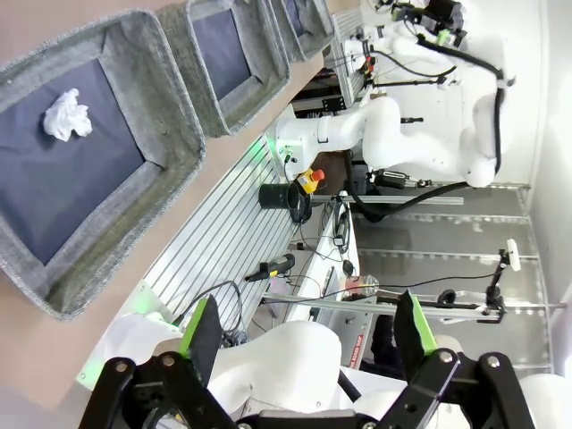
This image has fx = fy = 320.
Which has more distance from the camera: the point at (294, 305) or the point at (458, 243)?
the point at (458, 243)
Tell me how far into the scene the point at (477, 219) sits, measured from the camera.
3.27 m
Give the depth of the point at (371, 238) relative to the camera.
3.48 m
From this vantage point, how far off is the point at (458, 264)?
2.95 m
